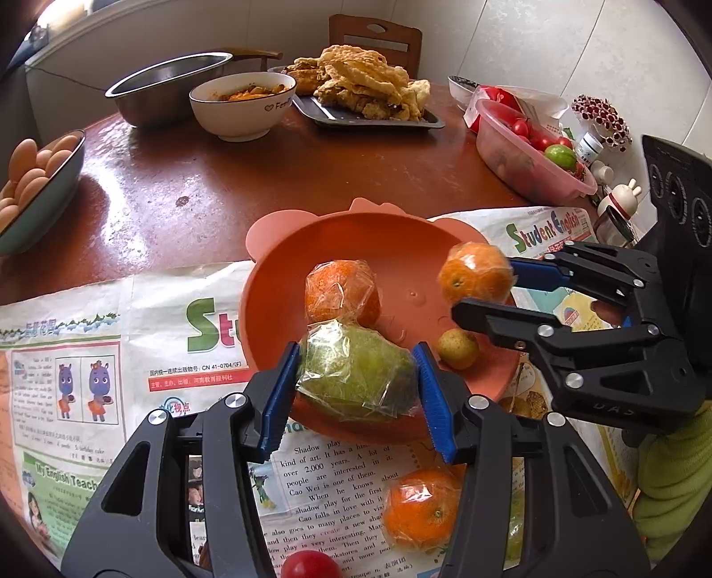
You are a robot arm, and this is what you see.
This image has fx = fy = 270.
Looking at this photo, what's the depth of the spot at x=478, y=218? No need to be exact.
24 centimetres
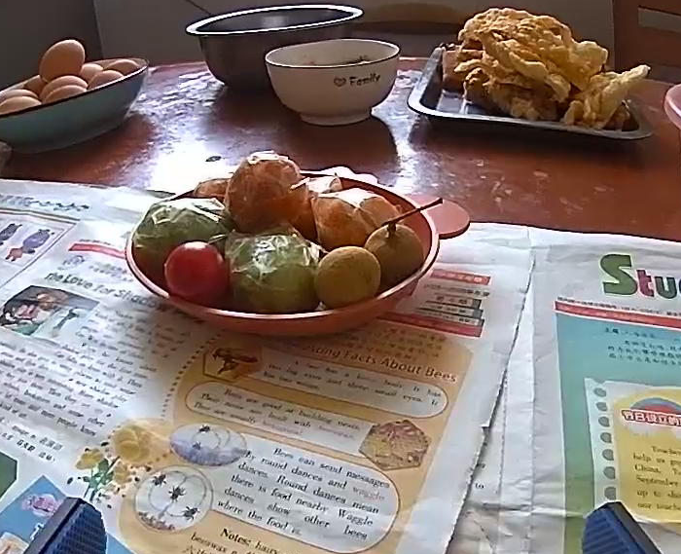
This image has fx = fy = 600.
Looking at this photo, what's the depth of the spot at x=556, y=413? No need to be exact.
22 centimetres
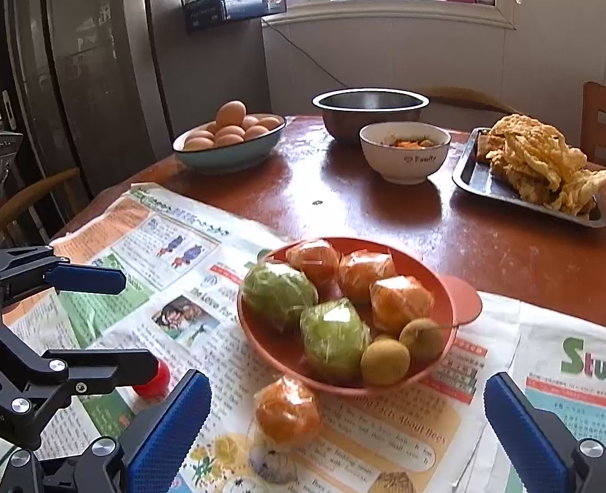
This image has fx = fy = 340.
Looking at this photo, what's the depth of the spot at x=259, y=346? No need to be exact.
21 centimetres
